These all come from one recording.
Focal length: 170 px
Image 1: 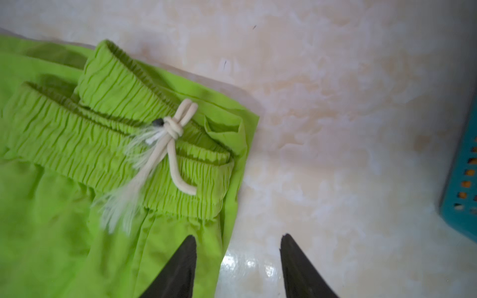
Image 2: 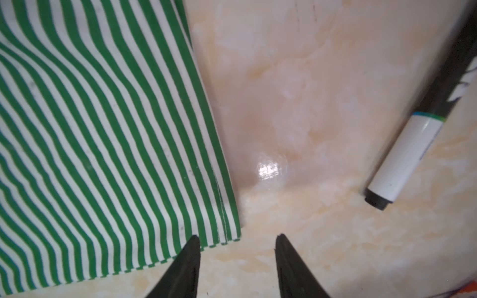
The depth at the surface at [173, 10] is 0.089 m.
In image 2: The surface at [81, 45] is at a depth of 0.089 m.
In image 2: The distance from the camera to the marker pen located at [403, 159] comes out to 0.111 m.
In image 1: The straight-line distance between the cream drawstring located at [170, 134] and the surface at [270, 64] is 0.120 m.
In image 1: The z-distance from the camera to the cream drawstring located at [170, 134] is 0.136 m.
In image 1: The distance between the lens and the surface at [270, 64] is 0.175 m.
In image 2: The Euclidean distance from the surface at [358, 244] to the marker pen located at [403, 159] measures 0.079 m.
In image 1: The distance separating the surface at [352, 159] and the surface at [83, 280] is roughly 0.269 m.
